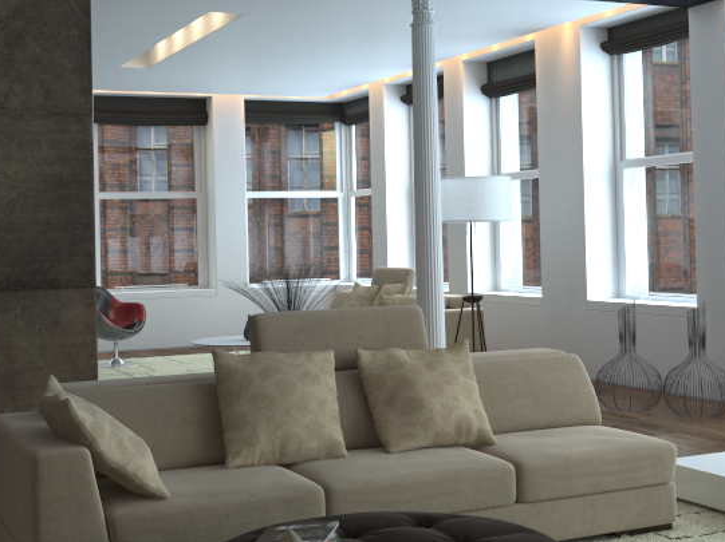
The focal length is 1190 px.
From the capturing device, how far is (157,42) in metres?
10.3

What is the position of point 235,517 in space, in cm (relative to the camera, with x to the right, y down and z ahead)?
(-43, 84, 410)

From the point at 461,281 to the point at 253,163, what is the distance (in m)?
3.99

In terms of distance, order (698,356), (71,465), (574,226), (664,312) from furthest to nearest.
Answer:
(574,226), (664,312), (698,356), (71,465)

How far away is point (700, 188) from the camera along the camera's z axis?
864 cm

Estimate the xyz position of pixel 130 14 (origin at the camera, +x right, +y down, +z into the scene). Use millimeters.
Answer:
(-1766, -1961, 9013)

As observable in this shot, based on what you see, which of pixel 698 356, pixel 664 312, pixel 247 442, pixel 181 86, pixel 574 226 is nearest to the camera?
pixel 247 442

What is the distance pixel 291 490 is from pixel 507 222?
784 centimetres

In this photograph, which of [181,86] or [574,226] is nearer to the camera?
[574,226]

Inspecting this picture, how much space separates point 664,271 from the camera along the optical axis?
31.4 ft

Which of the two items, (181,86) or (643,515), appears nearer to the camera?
(643,515)

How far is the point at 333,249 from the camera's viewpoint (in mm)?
15274

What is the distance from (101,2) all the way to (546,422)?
4995mm

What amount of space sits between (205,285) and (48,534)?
10801mm

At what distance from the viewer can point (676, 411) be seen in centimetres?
784

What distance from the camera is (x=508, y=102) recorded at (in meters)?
11.7

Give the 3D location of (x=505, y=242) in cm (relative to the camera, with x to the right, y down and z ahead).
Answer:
(143, -28, 1181)

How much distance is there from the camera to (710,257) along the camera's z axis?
337 inches

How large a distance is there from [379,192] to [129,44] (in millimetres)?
4094

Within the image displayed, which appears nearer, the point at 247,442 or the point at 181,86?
the point at 247,442

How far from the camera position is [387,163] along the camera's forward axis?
44.4 feet

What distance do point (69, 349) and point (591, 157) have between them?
4.98m

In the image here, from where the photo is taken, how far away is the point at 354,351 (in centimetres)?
504
